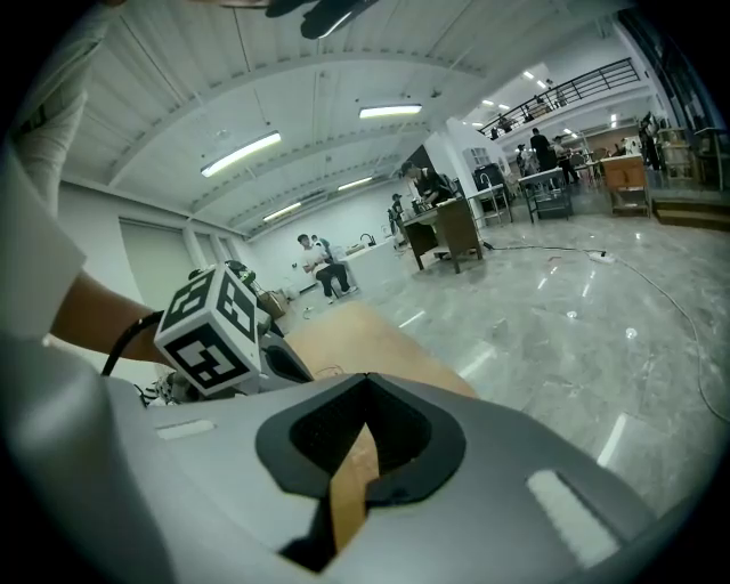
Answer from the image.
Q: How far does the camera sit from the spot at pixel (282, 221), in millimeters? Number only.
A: 4078
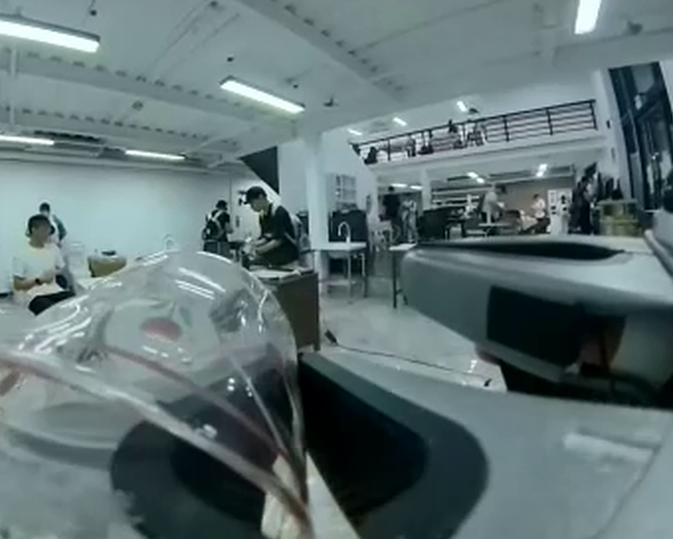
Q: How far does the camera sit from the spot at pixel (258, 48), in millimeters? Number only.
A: 2086
